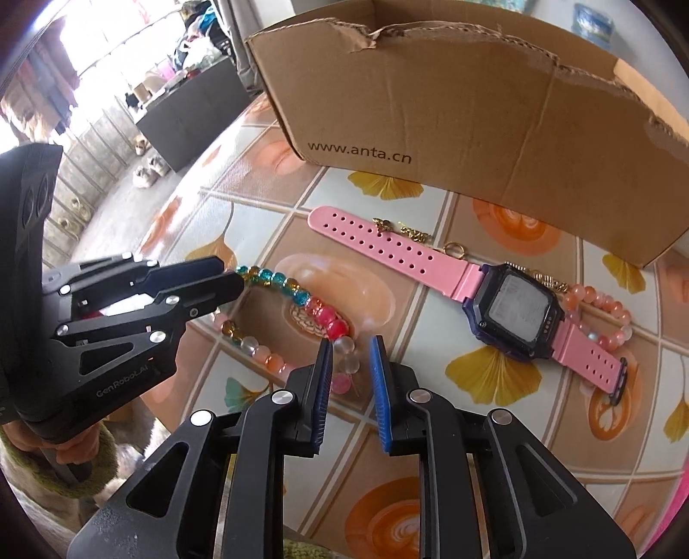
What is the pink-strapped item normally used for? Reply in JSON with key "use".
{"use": "telling the time"}

the depth at the spot at x=354, y=300, in meters? Roughly is fine.
approx. 0.14m

Please determine whether the pink watch at x=513, y=303 is closer to the camera than the spot at x=205, y=87.
yes

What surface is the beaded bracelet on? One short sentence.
It is on a tabletop with a tile pattern of leaves and coffee cups.

Of the spot at x=290, y=317 and the spot at x=308, y=192, which has the smaller depth?
the spot at x=290, y=317

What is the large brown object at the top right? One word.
Box

